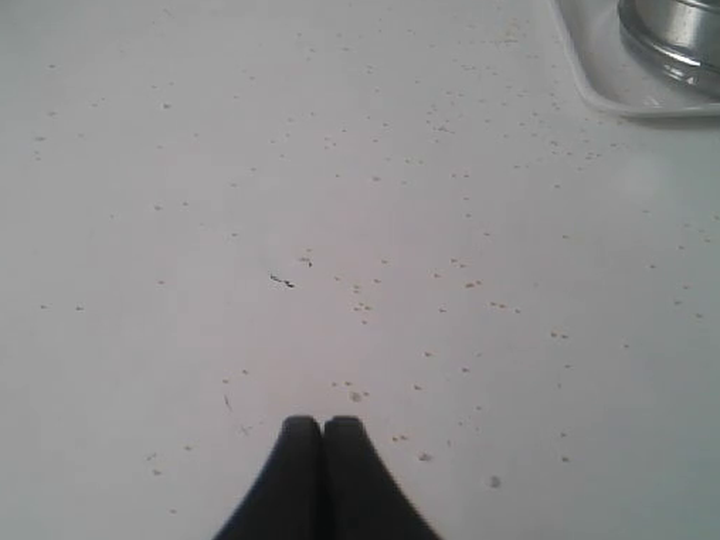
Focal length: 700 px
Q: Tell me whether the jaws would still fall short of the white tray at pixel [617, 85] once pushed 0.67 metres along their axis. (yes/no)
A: no
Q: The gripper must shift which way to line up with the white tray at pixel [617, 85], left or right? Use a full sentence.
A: With respect to the fingers, the white tray at pixel [617, 85] is located on the right.
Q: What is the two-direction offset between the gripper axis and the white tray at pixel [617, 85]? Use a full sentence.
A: Move the gripper 0.177 metres to the right and 0.035 metres up.
